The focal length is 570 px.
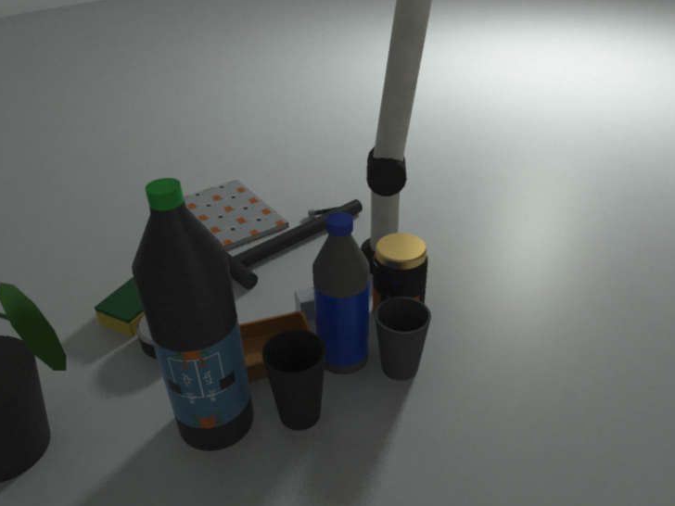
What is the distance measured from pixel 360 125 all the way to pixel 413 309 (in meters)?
0.77

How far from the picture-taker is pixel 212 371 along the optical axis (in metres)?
0.57

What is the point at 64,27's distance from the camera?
2.25 meters

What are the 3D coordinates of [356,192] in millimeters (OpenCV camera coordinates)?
(36, -117, 1111)

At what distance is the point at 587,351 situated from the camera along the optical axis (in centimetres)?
74.9

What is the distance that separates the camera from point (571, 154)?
4.003ft

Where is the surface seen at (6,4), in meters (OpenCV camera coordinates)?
(-1.401, -1.055, 2.427)

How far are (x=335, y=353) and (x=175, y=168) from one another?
68.5 cm

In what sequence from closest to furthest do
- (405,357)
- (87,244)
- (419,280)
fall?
(405,357)
(419,280)
(87,244)

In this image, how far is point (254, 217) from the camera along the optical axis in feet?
3.36

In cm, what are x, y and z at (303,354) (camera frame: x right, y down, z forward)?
(-3.9, 11.7, 65.7)

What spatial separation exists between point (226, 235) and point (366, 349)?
1.211ft

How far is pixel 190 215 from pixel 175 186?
0.03 m

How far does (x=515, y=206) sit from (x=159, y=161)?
74.6 cm

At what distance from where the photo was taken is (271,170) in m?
1.20

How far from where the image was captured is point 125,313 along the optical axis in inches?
30.81

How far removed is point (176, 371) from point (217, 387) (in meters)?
0.05

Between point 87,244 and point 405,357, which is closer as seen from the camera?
point 405,357

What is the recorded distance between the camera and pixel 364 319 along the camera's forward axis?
27.19 inches

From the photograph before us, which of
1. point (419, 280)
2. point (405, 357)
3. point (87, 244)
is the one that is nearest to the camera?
point (405, 357)

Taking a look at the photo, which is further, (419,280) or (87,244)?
(87,244)

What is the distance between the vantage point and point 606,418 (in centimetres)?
66.1

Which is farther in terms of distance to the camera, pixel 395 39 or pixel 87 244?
pixel 87 244
